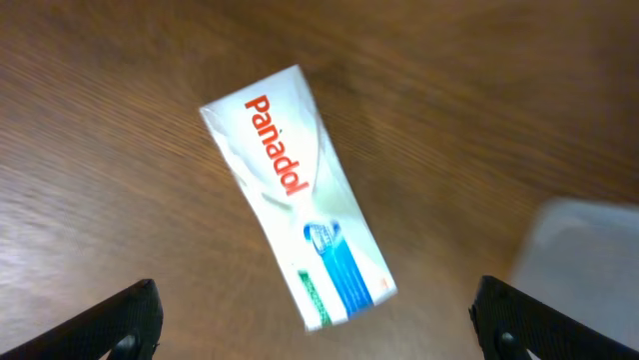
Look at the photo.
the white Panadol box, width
0.045 m
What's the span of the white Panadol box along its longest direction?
0.120 m
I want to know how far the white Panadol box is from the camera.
0.149 m
